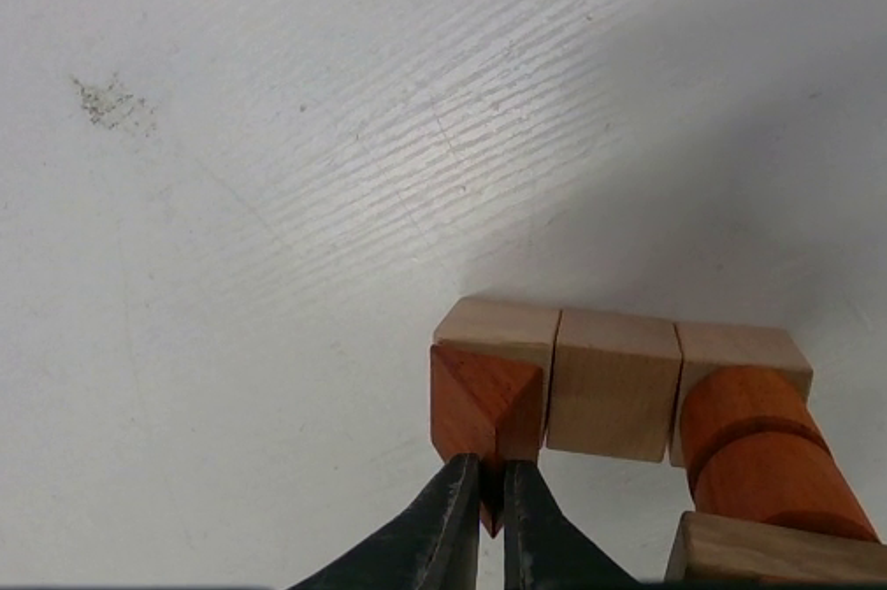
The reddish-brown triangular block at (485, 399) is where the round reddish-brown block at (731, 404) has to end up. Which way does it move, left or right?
Left
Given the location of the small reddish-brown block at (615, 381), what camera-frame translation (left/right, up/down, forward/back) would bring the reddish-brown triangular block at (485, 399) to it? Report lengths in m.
Right: 0.030 m, up: 0.004 m and forward: 0.018 m
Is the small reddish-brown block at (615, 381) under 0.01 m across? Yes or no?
No
